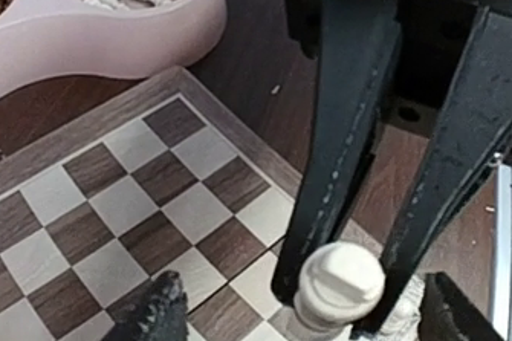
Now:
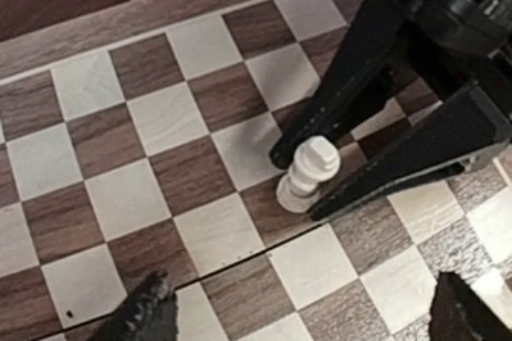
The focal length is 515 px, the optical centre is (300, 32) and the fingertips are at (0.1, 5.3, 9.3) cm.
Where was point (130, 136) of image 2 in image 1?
[8, 282]
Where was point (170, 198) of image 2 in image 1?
[51, 325]
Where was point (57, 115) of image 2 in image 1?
out of view
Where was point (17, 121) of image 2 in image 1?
out of view
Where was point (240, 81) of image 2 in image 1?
[87, 218]
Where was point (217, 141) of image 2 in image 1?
[79, 271]
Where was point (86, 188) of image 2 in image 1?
out of view
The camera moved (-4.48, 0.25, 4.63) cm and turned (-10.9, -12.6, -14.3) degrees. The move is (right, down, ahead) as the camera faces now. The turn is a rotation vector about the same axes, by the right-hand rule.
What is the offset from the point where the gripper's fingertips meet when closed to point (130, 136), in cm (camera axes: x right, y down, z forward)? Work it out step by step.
Match in image 1: (8, 282)
Lens distortion: too large to triangulate
Estimated depth: about 22.0 cm
Right of the camera: about -7.6 cm
Down from the camera: about 4.7 cm
Offset = (right, down, depth) - fingertips = (-7.6, 4.7, 22.0) - (0.1, 5.3, 9.3) = (-7.7, -0.6, 12.7) cm
Between the fingers? no
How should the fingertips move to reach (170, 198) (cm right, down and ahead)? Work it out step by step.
Match in image 1: (51, 325)
Lens distortion: too large to triangulate
Estimated depth: about 20.8 cm
Right of the camera: about -5.5 cm
Down from the camera: about 7.1 cm
Offset = (right, down, depth) - fingertips = (-5.5, 7.1, 20.8) - (0.1, 5.3, 9.3) = (-5.6, 1.8, 11.5) cm
Between the fingers? no
